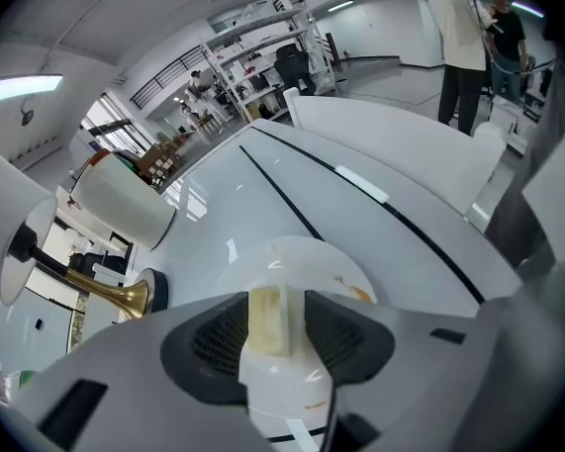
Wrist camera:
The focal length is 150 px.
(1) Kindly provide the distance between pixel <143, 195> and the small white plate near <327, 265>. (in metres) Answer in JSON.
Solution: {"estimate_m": 0.360}
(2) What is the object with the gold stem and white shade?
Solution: A lamp
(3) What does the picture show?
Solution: A gripper holds a pale yellow object over a stained white plate on a white table with black stripes, with a lamp, a white chair, shelves and people around it in a large indoor space.
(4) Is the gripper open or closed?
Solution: Partly closed, around a pale yellow object
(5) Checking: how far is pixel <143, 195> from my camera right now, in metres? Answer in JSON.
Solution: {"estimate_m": 0.238}
